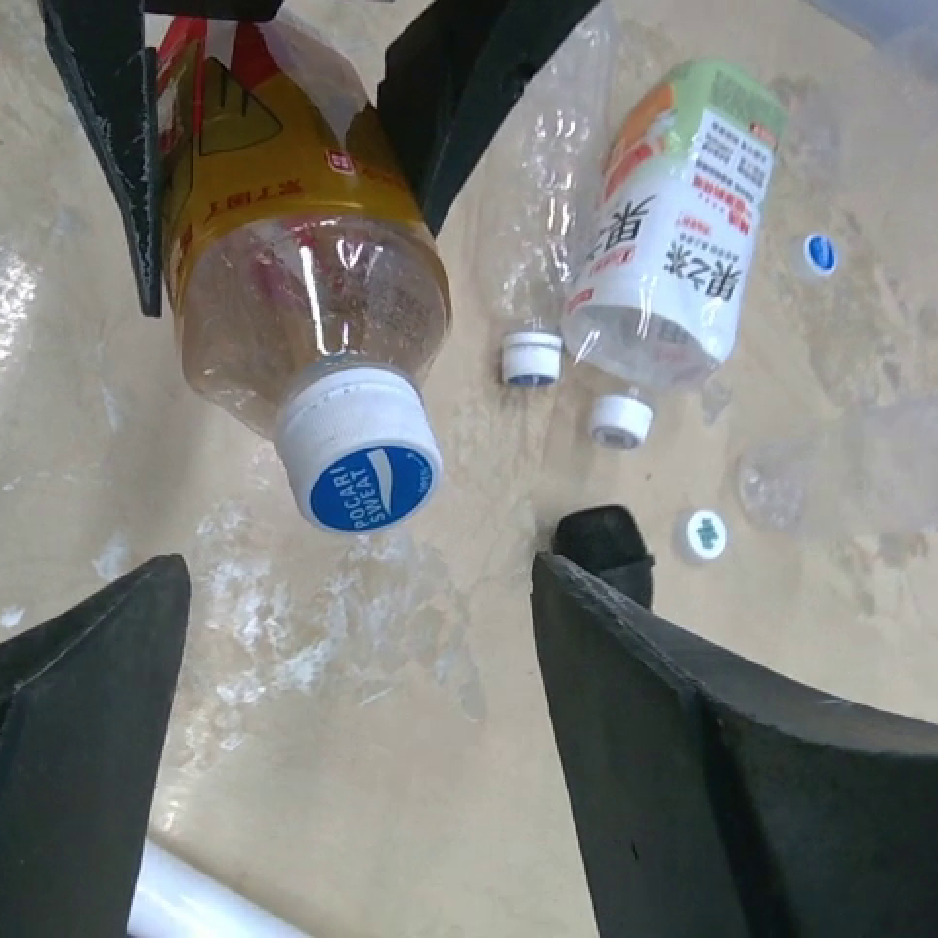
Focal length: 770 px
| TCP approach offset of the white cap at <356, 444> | 11 millimeters |
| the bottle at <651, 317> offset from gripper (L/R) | Right by 145 millimeters |
